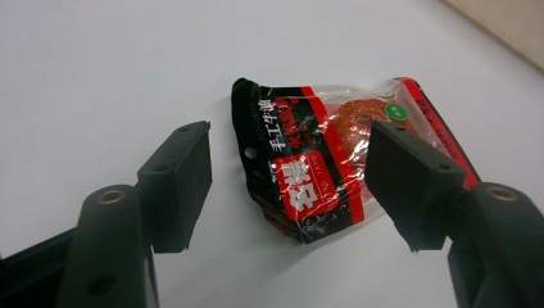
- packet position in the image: x=308, y=161
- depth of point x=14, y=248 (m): 0.144
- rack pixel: Can't see any rack.
